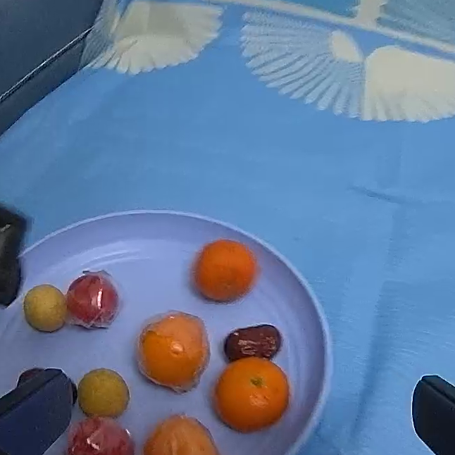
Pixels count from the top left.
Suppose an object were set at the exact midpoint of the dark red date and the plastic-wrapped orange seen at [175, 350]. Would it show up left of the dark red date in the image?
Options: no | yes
yes
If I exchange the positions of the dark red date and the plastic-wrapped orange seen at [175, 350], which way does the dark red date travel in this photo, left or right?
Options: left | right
left
